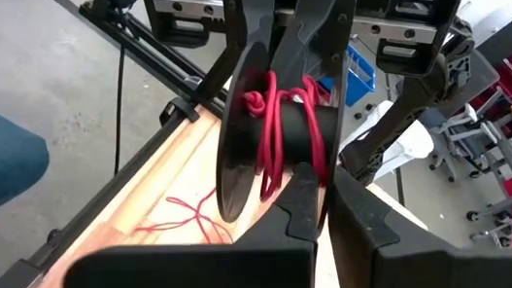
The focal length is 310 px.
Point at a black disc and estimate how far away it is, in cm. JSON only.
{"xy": [236, 161], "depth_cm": 11.8}
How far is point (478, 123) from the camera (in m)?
3.322
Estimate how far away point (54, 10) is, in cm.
150.5
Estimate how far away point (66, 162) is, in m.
1.130
